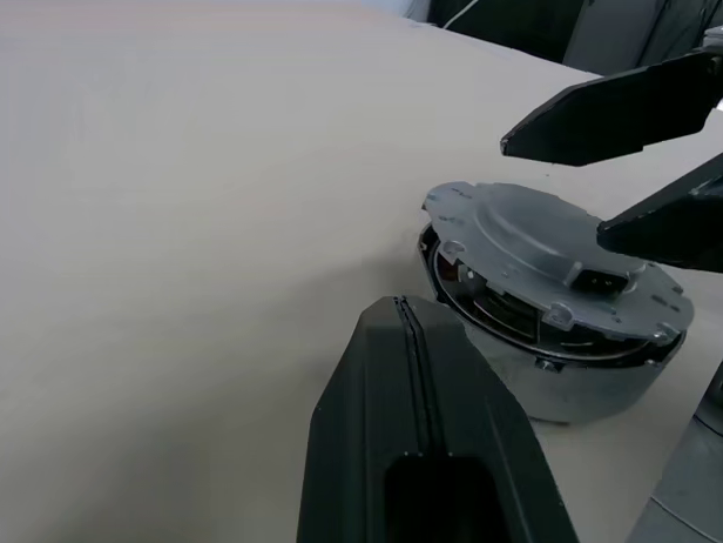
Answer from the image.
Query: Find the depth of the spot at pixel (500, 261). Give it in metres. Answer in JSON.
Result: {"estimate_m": 0.139}
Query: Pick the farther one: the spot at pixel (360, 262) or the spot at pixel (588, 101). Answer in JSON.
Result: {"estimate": "spot at pixel (360, 262)"}
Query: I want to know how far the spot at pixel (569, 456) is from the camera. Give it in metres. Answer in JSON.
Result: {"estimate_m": 0.142}
